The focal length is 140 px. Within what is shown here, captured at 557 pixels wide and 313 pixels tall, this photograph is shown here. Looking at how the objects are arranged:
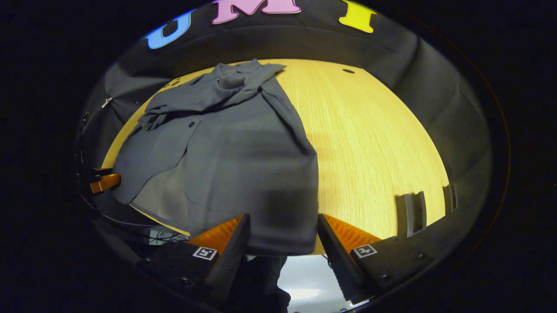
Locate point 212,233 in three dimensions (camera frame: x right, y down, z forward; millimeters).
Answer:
(-57, 71, 94)

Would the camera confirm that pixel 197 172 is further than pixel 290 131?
No

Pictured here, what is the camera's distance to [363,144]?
0.195 m

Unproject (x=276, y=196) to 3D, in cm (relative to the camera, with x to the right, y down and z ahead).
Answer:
(-0.2, 4.6, 15.1)

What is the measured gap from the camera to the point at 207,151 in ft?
0.624

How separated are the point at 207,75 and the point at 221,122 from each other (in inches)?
17.04

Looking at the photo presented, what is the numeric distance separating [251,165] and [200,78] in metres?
0.546

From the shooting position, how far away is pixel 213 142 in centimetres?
20.0

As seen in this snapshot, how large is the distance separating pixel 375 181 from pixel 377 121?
160mm

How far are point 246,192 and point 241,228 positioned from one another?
0.054m

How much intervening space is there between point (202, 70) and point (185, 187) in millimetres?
782

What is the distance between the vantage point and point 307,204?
0.471 ft

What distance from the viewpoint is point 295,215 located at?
137mm

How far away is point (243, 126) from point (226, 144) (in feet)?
0.151

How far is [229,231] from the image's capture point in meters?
0.101

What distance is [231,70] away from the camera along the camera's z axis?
1.400 feet

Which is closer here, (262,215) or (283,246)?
(283,246)

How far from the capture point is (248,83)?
0.887 feet

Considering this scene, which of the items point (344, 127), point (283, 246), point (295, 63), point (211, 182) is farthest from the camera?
point (295, 63)

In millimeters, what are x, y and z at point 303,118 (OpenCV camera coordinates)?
(42, -83, 232)

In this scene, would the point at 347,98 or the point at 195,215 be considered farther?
the point at 347,98

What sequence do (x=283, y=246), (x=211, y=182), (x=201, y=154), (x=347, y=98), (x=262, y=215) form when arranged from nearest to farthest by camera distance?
(x=283, y=246), (x=262, y=215), (x=211, y=182), (x=201, y=154), (x=347, y=98)

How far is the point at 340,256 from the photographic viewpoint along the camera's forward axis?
6.5 cm
